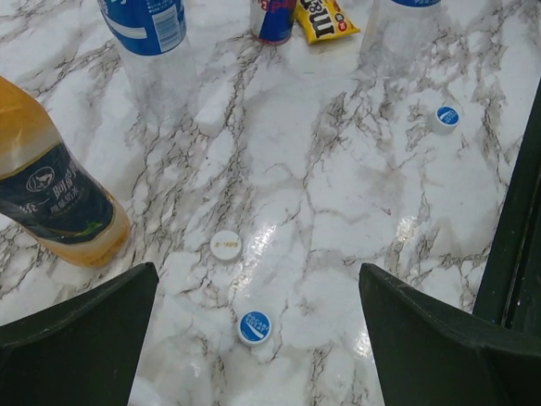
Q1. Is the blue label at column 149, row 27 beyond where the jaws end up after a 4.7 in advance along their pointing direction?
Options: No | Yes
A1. Yes

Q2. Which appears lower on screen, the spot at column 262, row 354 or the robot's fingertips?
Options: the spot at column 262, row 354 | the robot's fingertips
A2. the spot at column 262, row 354

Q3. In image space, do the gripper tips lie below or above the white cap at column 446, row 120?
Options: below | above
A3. below

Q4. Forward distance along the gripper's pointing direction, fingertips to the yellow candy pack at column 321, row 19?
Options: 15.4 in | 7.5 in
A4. 15.4 in

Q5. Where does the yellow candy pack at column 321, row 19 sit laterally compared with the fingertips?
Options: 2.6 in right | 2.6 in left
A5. 2.6 in right

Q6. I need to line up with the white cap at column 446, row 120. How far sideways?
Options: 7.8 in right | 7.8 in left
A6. 7.8 in right

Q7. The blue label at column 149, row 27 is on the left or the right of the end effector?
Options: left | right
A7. left

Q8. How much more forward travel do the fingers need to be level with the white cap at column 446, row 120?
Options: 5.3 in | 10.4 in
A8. 10.4 in

